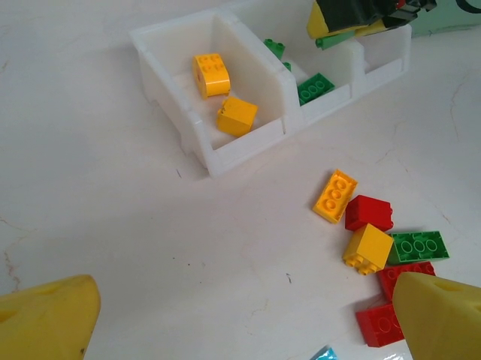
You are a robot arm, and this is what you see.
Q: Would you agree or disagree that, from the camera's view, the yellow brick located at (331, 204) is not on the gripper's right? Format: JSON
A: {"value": "disagree"}
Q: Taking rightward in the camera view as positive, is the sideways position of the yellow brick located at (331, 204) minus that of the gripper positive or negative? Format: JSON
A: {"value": "positive"}
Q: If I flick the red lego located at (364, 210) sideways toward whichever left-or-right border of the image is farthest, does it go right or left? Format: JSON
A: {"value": "left"}
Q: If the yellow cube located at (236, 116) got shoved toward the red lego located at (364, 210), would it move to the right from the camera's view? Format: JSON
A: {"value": "yes"}
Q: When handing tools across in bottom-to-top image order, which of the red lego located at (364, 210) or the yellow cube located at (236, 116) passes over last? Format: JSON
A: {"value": "the yellow cube"}
